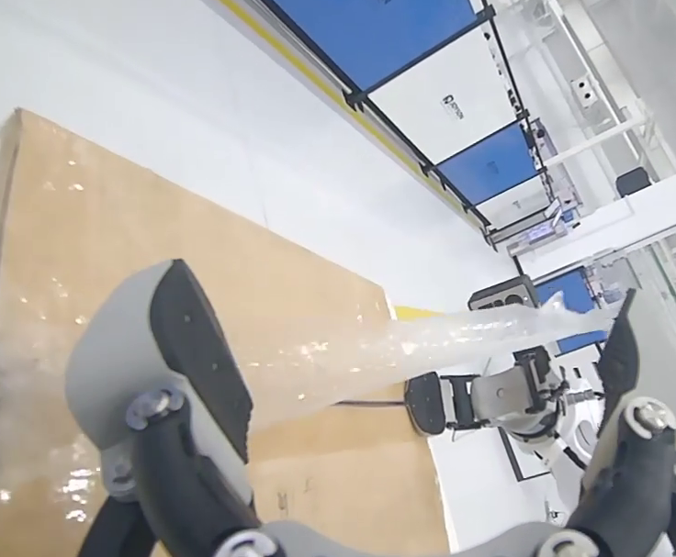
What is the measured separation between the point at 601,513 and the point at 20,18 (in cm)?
157.3

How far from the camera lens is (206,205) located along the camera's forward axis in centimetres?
27.0

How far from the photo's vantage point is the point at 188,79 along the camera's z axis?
1.66 meters

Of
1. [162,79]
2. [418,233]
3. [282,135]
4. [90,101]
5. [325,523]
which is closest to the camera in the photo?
[325,523]

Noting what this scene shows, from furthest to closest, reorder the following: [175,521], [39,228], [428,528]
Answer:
1. [428,528]
2. [39,228]
3. [175,521]

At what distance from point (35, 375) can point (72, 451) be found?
0.03 m

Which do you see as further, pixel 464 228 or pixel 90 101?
pixel 464 228

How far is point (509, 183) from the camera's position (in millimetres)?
4565

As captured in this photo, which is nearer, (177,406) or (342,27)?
(177,406)

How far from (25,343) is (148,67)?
1.61 metres

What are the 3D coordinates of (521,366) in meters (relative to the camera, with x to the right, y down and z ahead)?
(0.161, 0.078, 0.368)

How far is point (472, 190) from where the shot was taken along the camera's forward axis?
14.795 feet

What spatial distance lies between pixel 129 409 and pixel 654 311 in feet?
0.39

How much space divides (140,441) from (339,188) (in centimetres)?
234.9

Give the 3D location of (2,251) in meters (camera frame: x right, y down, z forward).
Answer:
(-0.117, -0.009, 0.168)

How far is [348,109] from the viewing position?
2975 mm

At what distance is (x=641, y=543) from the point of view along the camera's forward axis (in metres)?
0.06

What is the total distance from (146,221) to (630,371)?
215 millimetres

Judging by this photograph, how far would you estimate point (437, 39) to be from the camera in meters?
2.73

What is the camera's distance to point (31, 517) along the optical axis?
0.14m

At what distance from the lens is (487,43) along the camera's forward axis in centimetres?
282.0

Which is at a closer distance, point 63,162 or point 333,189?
point 63,162

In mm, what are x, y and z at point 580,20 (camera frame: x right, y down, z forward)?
(3482, -3775, 5752)
